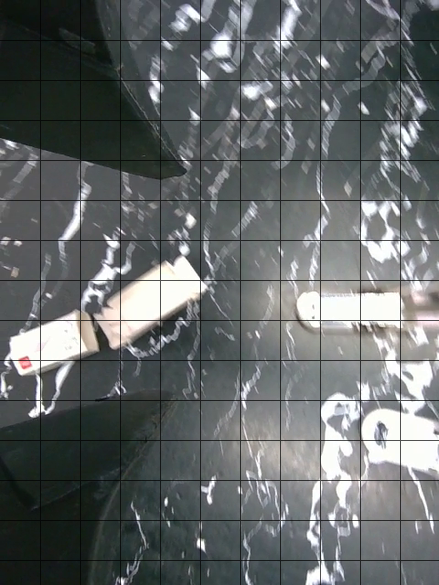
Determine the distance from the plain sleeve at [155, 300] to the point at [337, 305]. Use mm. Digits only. 117
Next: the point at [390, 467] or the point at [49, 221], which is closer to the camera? point at [390, 467]
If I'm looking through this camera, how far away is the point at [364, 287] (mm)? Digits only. 235
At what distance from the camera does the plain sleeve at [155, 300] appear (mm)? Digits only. 243
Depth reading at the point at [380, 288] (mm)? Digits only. 233
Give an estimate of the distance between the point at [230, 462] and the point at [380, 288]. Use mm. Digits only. 150
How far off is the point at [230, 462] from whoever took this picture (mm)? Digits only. 234
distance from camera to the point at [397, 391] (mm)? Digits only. 222
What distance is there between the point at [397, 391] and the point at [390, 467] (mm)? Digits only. 46
